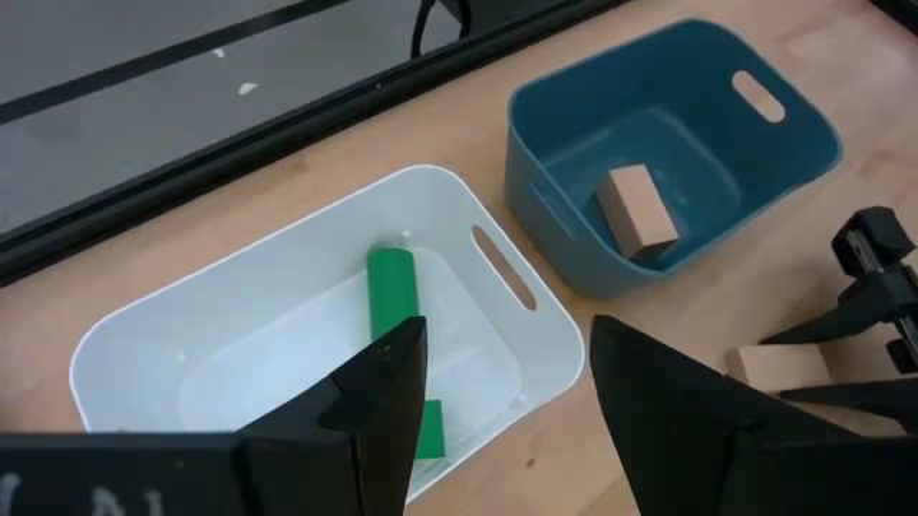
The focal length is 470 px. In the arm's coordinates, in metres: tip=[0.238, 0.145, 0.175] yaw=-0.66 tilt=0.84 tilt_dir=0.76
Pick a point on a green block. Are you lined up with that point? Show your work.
Green block: at (432, 442)
Where the gripper would land if lowered vertically: (435, 432)
Gap right in the picture: about -0.001 m
Gap up in the picture: about -0.005 m
Picture right, in the arm's axes = (cos(yaw), sin(yaw)) = (cos(-0.66), sin(-0.66)) = (0.790, -0.613)
Picture up, in the arm's axes = (-sin(yaw), cos(yaw)) = (0.613, 0.790)
Move = gap right * picture right + gap up * picture up = -0.001 * (0.790, -0.613) + (-0.005) * (0.613, 0.790) = (-0.004, -0.003) m
New position = tip + move = (0.238, 0.145) + (-0.004, -0.003) = (0.234, 0.142) m
Length of the move = sqrt((-0.004)^2 + (-0.003)^2) = 0.005 m
Lined up (within 0.02 m)? 0.005 < 0.02, so yes
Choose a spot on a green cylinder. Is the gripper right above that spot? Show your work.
Green cylinder: at (390, 260)
Where the gripper would land if lowered vertically: (435, 432)
Gap right in the picture: about -0.030 m
Gap up in the picture: about 0.101 m
Picture right, in the arm's axes = (cos(yaw), sin(yaw)) = (cos(-0.66), sin(-0.66)) = (0.790, -0.613)
Picture up, in the arm's axes = (-sin(yaw), cos(yaw)) = (0.613, 0.790)
Move = gap right * picture right + gap up * picture up = -0.030 * (0.790, -0.613) + 0.101 * (0.613, 0.790) = (0.038, 0.098) m
New position = tip + move = (0.238, 0.145) + (0.038, 0.098) = (0.276, 0.243) m
Length of the move = sqrt(0.038^2 + 0.098^2) = 0.105 m
Lined up (within 0.02 m)? 0.105 >= 0.02, so no
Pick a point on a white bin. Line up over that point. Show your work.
White bin: at (215, 349)
Where the gripper would land if lowered vertically: (435, 432)
Gap right in the picture: about -0.128 m
Gap up in the picture: about 0.046 m
Picture right, in the arm's axes = (cos(yaw), sin(yaw)) = (cos(-0.66), sin(-0.66)) = (0.790, -0.613)
Picture up, in the arm's axes = (-sin(yaw), cos(yaw)) = (0.613, 0.790)
Move = gap right * picture right + gap up * picture up = -0.128 * (0.790, -0.613) + 0.046 * (0.613, 0.790) = (-0.073, 0.115) m
New position = tip + move = (0.238, 0.145) + (-0.073, 0.115) = (0.165, 0.260) m
Length of the move = sqrt((-0.073)^2 + 0.115^2) = 0.136 m
Lined up before the move (within 0.02 m)? 0.136 >= 0.02, so no
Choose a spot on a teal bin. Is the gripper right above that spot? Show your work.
Teal bin: at (646, 106)
Where the gripper would land if lowered vertically: (435, 432)
Gap right in the picture: about 0.171 m
Gap up in the picture: about 0.262 m
Picture right, in the arm's axes = (cos(yaw), sin(yaw)) = (cos(-0.66), sin(-0.66)) = (0.790, -0.613)
Picture up, in the arm's axes = (-sin(yaw), cos(yaw)) = (0.613, 0.790)
Move = gap right * picture right + gap up * picture up = 0.171 * (0.790, -0.613) + 0.262 * (0.613, 0.790) = (0.296, 0.102) m
New position = tip + move = (0.238, 0.145) + (0.296, 0.102) = (0.534, 0.247) m
Length of the move = sqrt(0.296^2 + 0.102^2) = 0.313 m
Lined up (within 0.02 m)? 0.313 >= 0.02, so no
